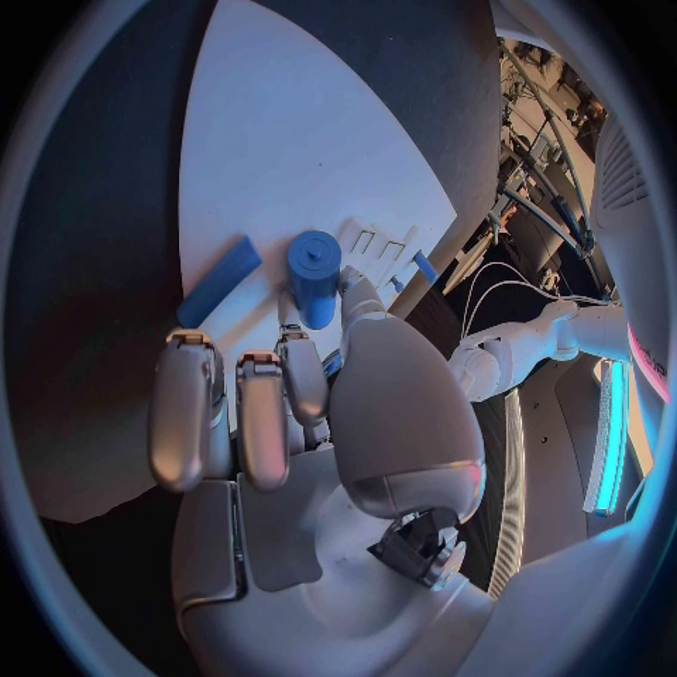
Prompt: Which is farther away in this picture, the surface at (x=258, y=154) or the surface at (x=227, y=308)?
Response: surface at (x=227, y=308)

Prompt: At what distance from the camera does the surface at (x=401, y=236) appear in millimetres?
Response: 197

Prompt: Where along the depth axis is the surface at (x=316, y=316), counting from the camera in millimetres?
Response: 134

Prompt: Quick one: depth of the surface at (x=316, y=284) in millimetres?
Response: 108

